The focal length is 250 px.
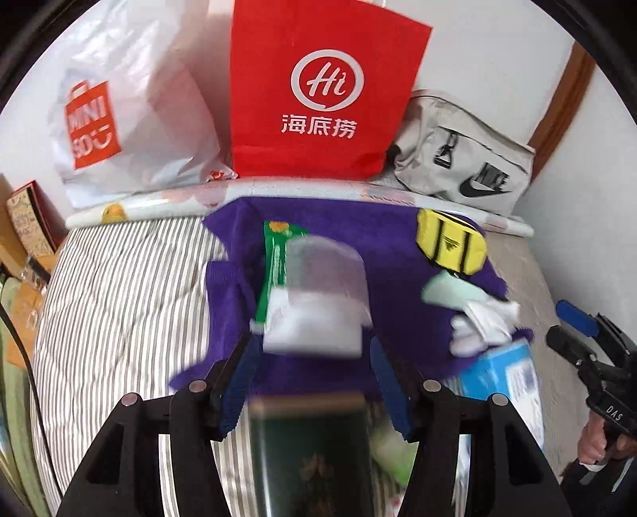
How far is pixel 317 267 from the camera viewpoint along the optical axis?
0.230 meters

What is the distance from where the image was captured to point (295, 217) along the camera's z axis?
0.909 ft

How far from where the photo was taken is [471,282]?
0.292 metres

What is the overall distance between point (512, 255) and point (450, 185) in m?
0.207

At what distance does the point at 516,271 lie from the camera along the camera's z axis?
35.0cm

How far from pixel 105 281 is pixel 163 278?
0.084m

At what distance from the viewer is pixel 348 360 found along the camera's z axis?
0.690ft

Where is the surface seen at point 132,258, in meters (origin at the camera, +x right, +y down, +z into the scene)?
(-0.216, -0.021, 0.230)

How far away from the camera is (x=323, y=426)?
0.133 m

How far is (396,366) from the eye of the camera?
8.5 cm

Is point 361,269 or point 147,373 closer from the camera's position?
point 147,373

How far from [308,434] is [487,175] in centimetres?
44.5

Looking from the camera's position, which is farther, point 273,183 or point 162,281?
point 273,183

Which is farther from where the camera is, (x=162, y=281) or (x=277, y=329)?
(x=162, y=281)

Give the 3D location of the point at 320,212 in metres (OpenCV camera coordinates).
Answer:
(0.006, -0.075, 0.281)

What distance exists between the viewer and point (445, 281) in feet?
0.862

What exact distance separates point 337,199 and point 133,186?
25.4cm
